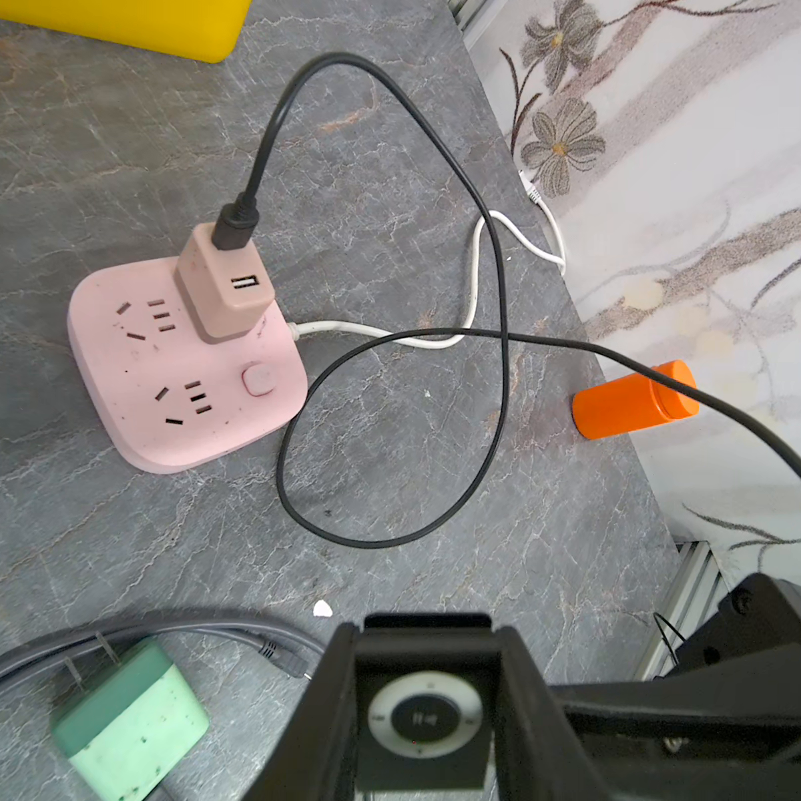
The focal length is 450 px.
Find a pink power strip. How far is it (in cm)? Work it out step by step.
Pixel: (189, 396)
Edge pixels: (147, 260), (226, 452)
Span in pixels = √((226 - 147)² + (452 - 260)²) = 208 px
True span ≈ 9.8 cm
Distance from the camera = focal length · true span / span in pixels = 450 · 9.8 / 208 = 21.2 cm
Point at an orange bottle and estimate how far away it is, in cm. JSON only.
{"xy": [630, 404], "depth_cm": 45.0}
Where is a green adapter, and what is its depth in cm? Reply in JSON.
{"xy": [127, 727], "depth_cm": 17.9}
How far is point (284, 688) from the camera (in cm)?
24.3
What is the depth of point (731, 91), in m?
0.469
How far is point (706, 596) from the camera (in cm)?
57.5
